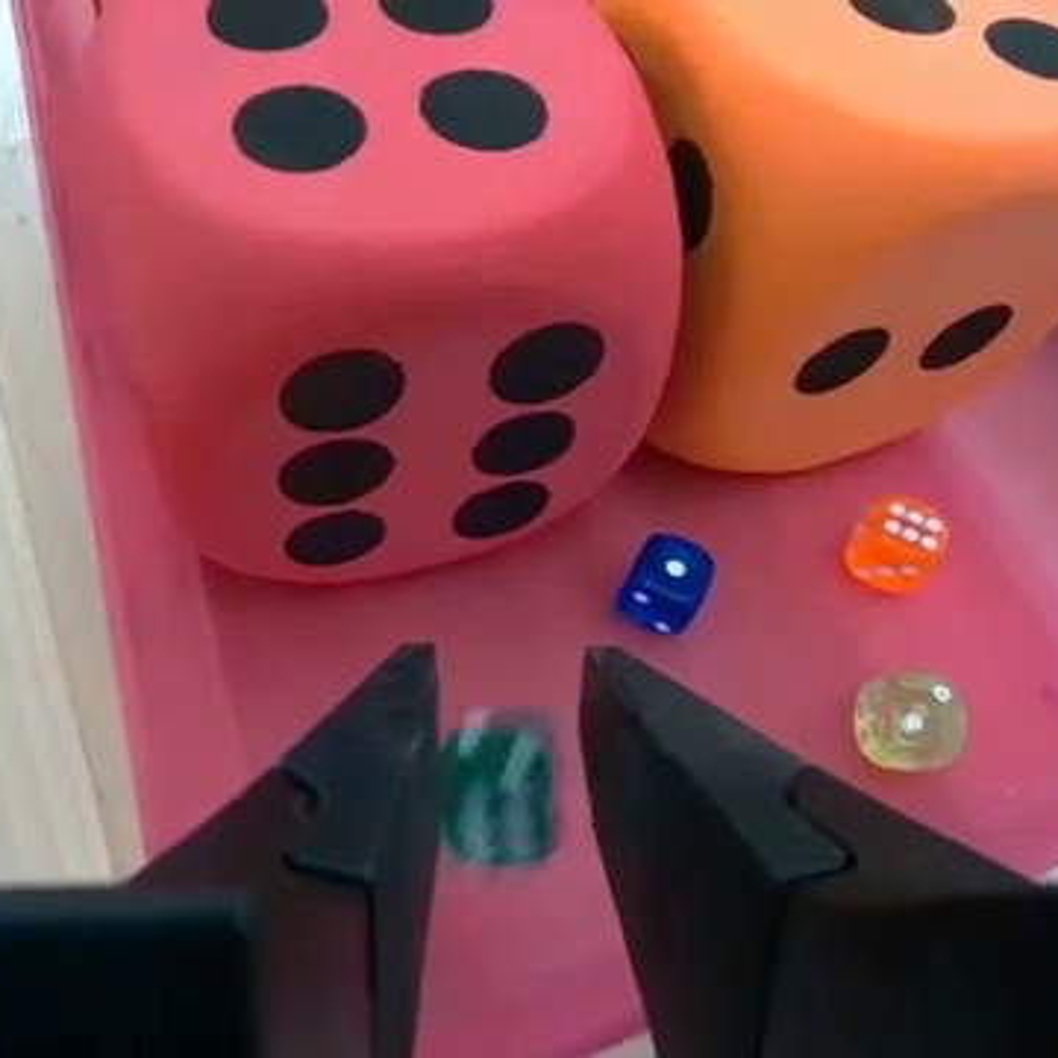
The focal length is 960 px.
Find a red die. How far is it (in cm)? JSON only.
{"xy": [392, 251], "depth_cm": 11.5}
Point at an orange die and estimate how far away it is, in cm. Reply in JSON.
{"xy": [900, 533], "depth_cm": 17.9}
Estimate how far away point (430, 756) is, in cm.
8.7
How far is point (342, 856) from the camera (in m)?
0.06
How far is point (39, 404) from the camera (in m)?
0.19
